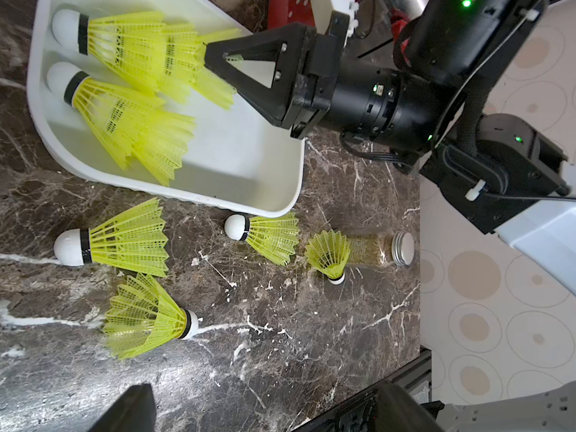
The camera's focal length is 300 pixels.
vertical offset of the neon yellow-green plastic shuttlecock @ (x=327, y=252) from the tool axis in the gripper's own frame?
0.139 m down
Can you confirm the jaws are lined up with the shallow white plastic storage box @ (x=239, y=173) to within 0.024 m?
No
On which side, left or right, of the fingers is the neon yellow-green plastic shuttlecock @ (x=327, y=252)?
Right
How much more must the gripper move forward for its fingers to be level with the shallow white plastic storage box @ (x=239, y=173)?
0.285 m
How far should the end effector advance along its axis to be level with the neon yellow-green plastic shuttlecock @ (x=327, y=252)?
0.309 m
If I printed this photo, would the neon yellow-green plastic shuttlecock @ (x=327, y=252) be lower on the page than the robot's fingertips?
No
